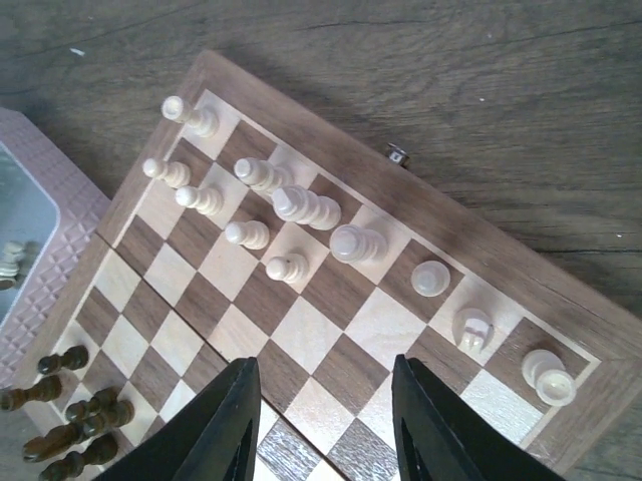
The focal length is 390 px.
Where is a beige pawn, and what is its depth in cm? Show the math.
Position in the image: (175, 172)
Opposite edges: (143, 170), (189, 177)
Apparent size = sqrt((189 - 143)**2 + (177 - 170)**2) = 47 px
Real size ~ 2.8 cm
Distance from the camera = focal length * real size / apparent size = 390 * 2.8 / 47 = 23.2 cm
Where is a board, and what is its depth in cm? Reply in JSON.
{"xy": [171, 301], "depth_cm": 24.1}
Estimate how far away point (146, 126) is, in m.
0.29
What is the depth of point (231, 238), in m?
0.20
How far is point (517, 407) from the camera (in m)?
0.17
